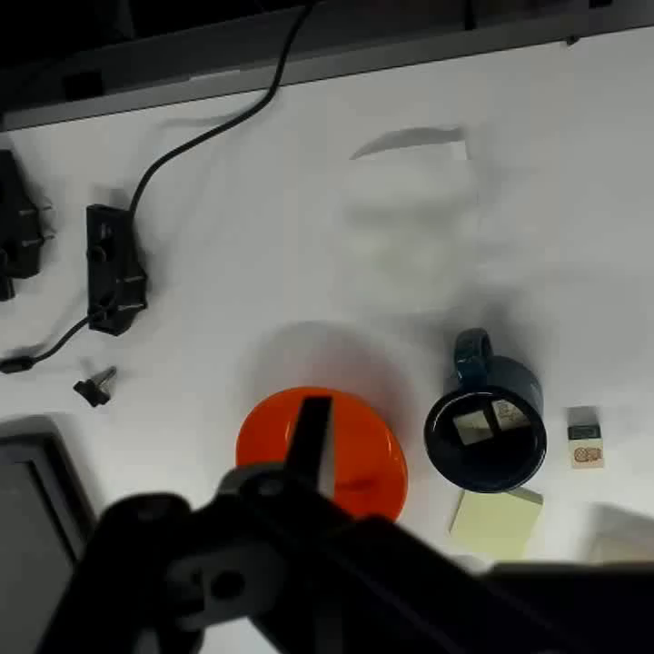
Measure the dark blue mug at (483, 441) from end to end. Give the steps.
Actual size ≈ 12.2 cm
Endpoints: (466, 489), (514, 360)
Size in pixels = √((514 - 466)² + (489 - 360)²) = 138 px
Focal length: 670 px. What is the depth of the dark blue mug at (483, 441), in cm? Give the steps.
Distance = focal length · actual size / size in pixels = 670 · 12.2 / 138 = 59.2 cm
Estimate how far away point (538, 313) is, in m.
0.60
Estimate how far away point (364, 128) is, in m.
0.57
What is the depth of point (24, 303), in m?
0.70
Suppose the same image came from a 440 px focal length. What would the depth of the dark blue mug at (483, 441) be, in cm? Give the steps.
Distance = focal length · actual size / size in pixels = 440 · 12.2 / 138 = 38.9 cm
